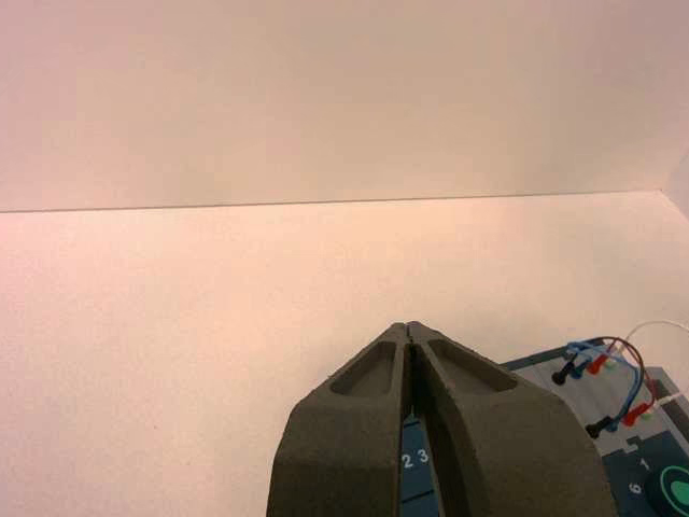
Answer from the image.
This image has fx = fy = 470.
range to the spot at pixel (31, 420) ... 0.449 m
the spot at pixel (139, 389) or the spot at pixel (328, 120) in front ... the spot at pixel (139, 389)
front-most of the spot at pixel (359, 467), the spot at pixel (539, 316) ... the spot at pixel (359, 467)
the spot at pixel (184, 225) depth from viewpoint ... 0.634 m
